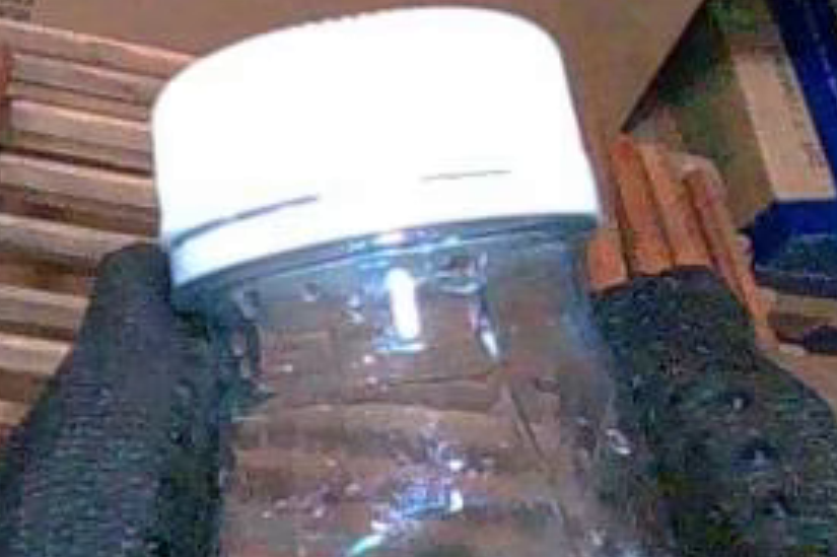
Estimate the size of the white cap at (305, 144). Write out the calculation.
True size ≈ 2.9 cm
Edges: (156, 167), (572, 103)
Size in pixels = √((572 - 156)² + (167 - 103)²) = 421 px
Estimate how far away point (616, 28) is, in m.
0.82
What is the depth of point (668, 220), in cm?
70.4
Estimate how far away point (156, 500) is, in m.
0.07
